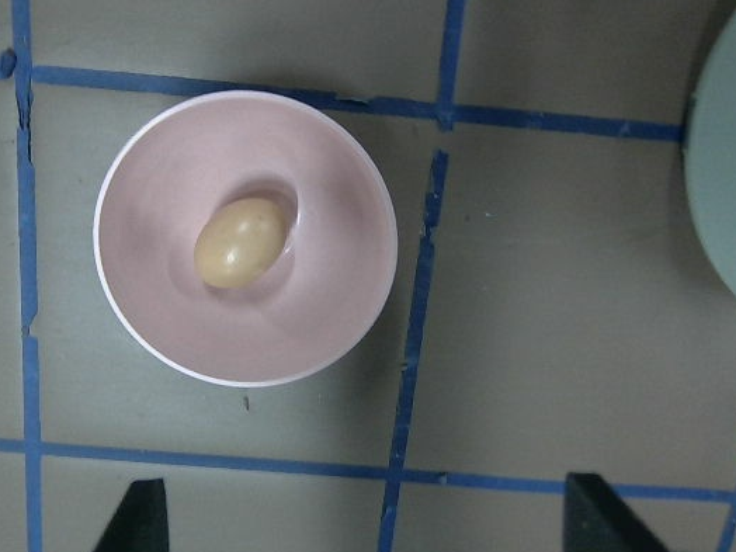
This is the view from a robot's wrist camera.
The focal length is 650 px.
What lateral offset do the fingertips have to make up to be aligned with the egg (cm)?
4.9 to the left
